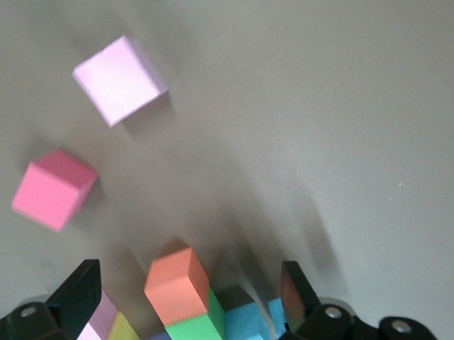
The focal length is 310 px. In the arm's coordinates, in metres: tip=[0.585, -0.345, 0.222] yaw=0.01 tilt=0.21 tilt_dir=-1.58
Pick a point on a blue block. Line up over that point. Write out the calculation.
Blue block: pixel (247, 330)
Spot straight below the gripper: (201, 158)
Offset right in the image ≈ 0.055 m
Offset up in the image ≈ -0.228 m
Image right, in the arm's axes = (cos(yaw), sin(yaw)) = (cos(0.01), sin(0.01)) = (1.000, 0.010)
Image up, in the arm's axes = (-sin(yaw), cos(yaw)) = (-0.010, 1.000)
Move = offset right · image right + offset up · image up = 0.055 · (1.000, 0.010) + (-0.228) · (-0.010, 1.000) = (0.057, -0.227) m
New position = tip + move = (0.585, -0.345) + (0.057, -0.227) = (0.642, -0.572) m
Length of the move = √(0.057² + (-0.227)²) = 0.234 m
Lined up to begin with (within 0.02 m)? 0.234 ≥ 0.02, so no
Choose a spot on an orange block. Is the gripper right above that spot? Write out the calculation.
Orange block: pixel (177, 288)
Spot straight below the gripper: (201, 158)
Offset right in the image ≈ -0.033 m
Offset up in the image ≈ -0.147 m
Image right, in the arm's axes = (cos(yaw), sin(yaw)) = (cos(0.01), sin(0.01)) = (1.000, 0.010)
Image up, in the arm's axes = (-sin(yaw), cos(yaw)) = (-0.010, 1.000)
Move = offset right · image right + offset up · image up = -0.033 · (1.000, 0.010) + (-0.147) · (-0.010, 1.000) = (-0.032, -0.147) m
New position = tip + move = (0.585, -0.345) + (-0.032, -0.147) = (0.553, -0.492) m
Length of the move = √((-0.032)² + (-0.147)²) = 0.150 m
Lined up (within 0.02 m)? 0.150 ≥ 0.02, so no
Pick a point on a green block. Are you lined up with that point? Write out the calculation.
Green block: pixel (203, 332)
Spot straight below the gripper: (201, 158)
Offset right in the image ≈ -0.003 m
Offset up in the image ≈ -0.212 m
Image right, in the arm's axes = (cos(yaw), sin(yaw)) = (cos(0.01), sin(0.01)) = (1.000, 0.010)
Image up, in the arm's axes = (-sin(yaw), cos(yaw)) = (-0.010, 1.000)
Move = offset right · image right + offset up · image up = -0.003 · (1.000, 0.010) + (-0.212) · (-0.010, 1.000) = (-0.001, -0.212) m
New position = tip + move = (0.585, -0.345) + (-0.001, -0.212) = (0.584, -0.557) m
Length of the move = √((-0.001)² + (-0.212)²) = 0.212 m
Lined up (within 0.02 m)? 0.212 ≥ 0.02, so no
